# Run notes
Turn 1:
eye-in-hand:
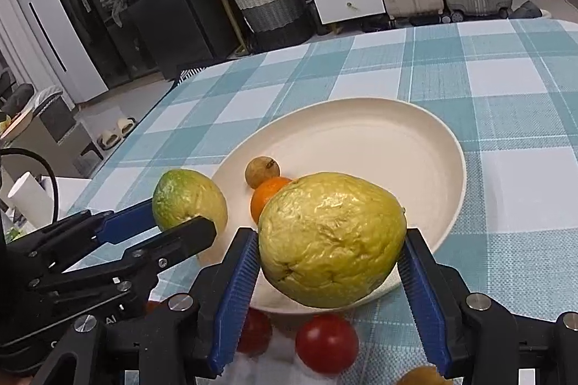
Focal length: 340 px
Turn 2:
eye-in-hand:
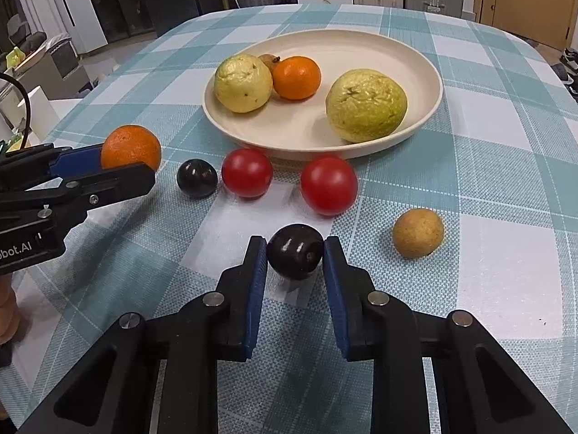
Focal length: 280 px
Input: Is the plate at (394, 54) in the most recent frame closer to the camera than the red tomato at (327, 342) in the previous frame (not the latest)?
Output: no
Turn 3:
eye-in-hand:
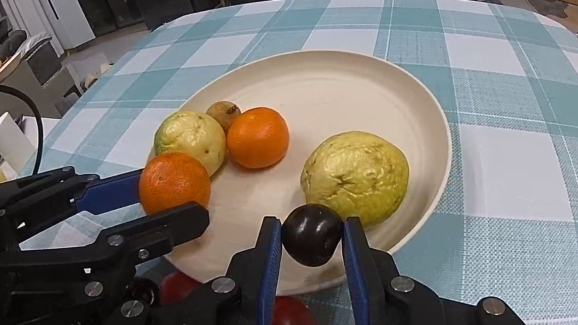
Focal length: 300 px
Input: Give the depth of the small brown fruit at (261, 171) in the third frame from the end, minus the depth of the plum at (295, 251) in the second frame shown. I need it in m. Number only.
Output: 0.148
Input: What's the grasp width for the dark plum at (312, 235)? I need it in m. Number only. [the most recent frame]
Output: 0.023
